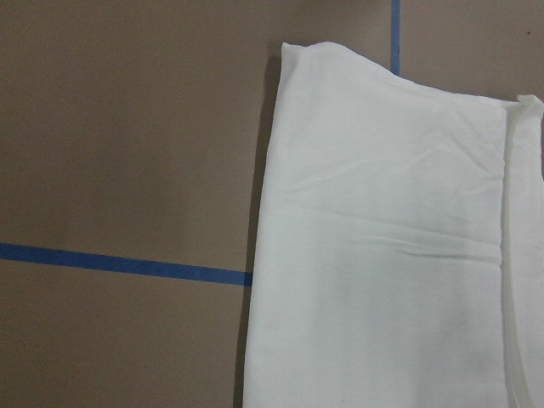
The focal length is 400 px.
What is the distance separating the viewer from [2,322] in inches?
9.36

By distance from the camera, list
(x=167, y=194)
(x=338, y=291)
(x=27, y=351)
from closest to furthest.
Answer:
(x=27, y=351) < (x=167, y=194) < (x=338, y=291)

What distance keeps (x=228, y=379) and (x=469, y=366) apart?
0.681 ft

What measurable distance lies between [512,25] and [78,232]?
0.51 metres

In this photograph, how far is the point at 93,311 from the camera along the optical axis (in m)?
0.26

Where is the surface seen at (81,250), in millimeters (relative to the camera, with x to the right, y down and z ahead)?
(-126, 29, 260)

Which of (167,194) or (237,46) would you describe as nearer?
(167,194)

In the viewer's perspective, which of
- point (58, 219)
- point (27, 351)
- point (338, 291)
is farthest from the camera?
point (338, 291)

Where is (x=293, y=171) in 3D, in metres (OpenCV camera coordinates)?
(0.017, -0.028, 0.317)

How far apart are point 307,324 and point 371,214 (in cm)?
10.7

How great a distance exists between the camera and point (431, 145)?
0.37 meters

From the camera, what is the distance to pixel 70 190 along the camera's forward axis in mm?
266

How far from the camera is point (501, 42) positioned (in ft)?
1.45

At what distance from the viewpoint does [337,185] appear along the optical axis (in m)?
0.33

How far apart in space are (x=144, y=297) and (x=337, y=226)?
157 mm

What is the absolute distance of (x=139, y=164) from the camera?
11.20 inches

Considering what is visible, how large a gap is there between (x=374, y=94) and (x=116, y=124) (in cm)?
22.3

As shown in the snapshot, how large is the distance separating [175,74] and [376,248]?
0.21 metres

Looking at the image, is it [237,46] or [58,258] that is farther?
[237,46]

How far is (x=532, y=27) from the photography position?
0.47 metres

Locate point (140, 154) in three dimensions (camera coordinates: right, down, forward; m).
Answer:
(-0.095, -0.038, 0.286)

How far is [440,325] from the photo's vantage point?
1.095 ft

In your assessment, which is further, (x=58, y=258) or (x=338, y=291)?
(x=338, y=291)
